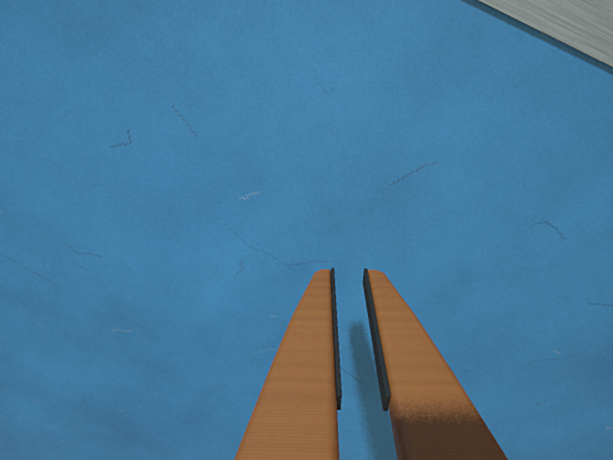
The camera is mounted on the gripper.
### checking depth order, pixel (144, 371) or pixel (588, 322) nearer the camera?
Pixel (588, 322).

### Is the camera more than 30 centimeters away from pixel (109, 181)? Return a boolean.
False

### I need to know which is nearer the camera, pixel (472, 92) or pixel (204, 263).
Pixel (472, 92).

### which is nearer, pixel (506, 273) or pixel (251, 152)
Pixel (251, 152).

### Measure pixel (588, 322) to pixel (506, 273), straight line.
About 4.8 centimeters.

### Tell me the distance between pixel (109, 181) and pixel (144, 371).
About 10.8 centimeters.

